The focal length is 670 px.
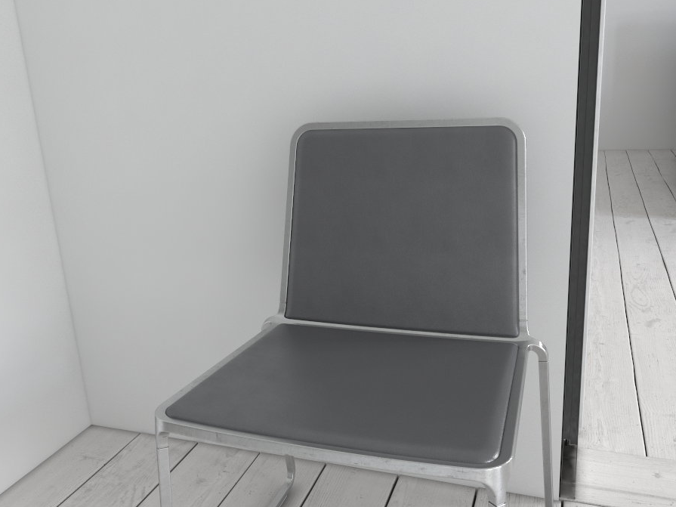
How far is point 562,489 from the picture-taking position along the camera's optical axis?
143cm

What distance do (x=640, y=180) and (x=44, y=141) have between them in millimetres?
3963

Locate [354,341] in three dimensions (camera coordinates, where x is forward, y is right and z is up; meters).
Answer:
(1.14, 0.03, -0.15)

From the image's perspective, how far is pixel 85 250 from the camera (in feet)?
5.35

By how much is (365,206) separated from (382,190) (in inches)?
1.7

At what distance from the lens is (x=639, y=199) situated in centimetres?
395

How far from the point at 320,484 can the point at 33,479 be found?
2.24ft

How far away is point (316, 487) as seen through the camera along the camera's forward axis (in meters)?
1.48

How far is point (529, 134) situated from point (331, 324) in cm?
49

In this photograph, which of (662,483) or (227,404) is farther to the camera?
(662,483)

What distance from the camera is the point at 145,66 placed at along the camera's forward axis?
143cm

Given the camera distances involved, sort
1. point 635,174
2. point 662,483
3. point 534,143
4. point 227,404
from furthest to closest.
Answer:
point 635,174 > point 662,483 > point 534,143 > point 227,404

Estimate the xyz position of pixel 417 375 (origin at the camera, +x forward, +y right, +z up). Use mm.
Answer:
(991, 117, -181)

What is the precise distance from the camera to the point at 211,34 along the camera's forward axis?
1361 mm

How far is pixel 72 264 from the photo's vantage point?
166 cm

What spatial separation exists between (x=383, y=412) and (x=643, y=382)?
4.13 ft

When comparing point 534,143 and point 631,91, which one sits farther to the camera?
point 631,91

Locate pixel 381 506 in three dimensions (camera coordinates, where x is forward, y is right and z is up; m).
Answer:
(1.41, 0.09, -0.53)

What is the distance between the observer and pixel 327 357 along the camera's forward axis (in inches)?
42.3

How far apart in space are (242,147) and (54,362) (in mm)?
750

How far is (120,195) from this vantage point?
1550 mm

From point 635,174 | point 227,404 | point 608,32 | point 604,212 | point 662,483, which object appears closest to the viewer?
point 227,404

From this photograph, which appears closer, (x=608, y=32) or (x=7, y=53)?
(x=7, y=53)
